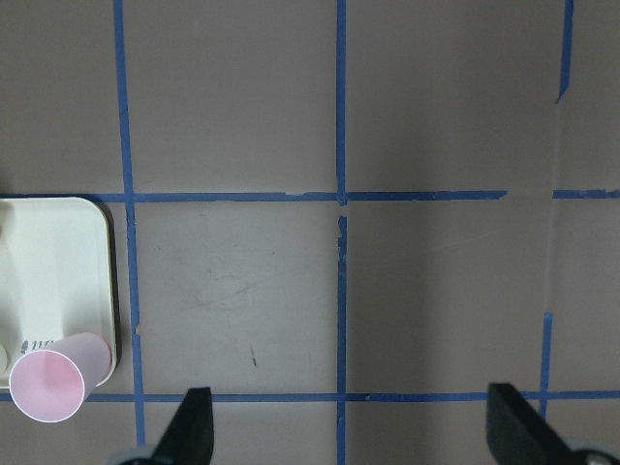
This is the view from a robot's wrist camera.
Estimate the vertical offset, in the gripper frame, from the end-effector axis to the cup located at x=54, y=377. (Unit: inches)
Down by 5.2 inches.
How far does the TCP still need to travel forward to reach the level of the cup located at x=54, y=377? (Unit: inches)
About 12.0 inches.
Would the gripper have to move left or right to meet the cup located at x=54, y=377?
Left.
